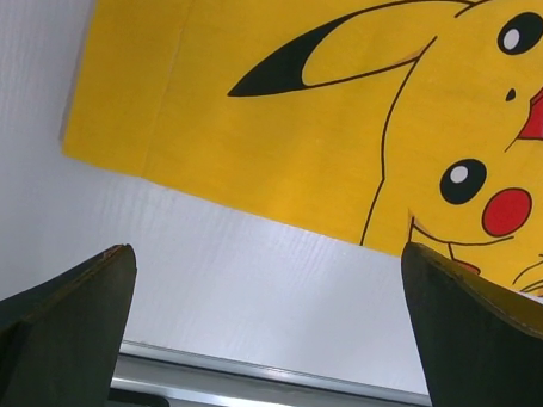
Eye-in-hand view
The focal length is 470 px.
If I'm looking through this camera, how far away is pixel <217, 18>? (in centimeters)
Approximately 22.2 centimeters.
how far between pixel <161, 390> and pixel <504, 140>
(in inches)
My estimate is 10.5 inches.
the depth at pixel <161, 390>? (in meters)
Close to 0.305 meters.
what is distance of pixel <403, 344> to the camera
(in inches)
About 13.0 inches from the camera.
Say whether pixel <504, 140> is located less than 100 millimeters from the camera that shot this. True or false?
false
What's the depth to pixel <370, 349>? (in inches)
Around 12.9 inches.
